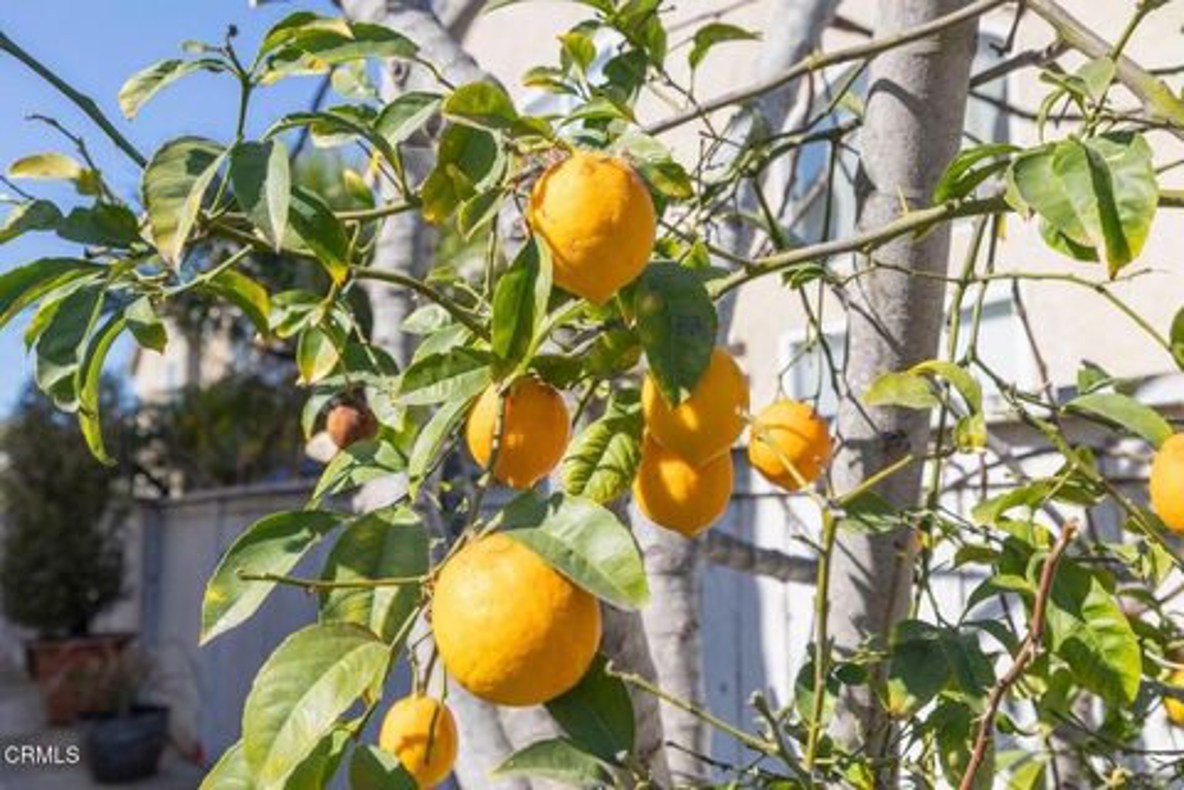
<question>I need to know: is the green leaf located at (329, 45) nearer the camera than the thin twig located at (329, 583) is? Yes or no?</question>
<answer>no</answer>
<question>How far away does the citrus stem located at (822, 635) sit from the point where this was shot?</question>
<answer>It's 82.7 centimeters away.</answer>
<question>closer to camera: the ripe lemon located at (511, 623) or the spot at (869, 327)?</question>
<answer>The ripe lemon located at (511, 623), by the look of it.</answer>
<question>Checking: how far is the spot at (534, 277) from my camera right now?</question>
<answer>It's 77.1 centimeters away.</answer>
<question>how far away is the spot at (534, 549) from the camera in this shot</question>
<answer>Looks like 70.9 centimeters.</answer>
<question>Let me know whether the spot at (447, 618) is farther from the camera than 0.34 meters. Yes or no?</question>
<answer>yes</answer>
